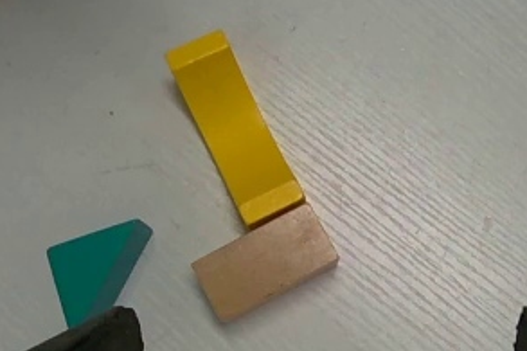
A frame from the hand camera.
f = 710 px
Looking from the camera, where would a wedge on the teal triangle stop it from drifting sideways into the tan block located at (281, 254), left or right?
right
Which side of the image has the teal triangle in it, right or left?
left
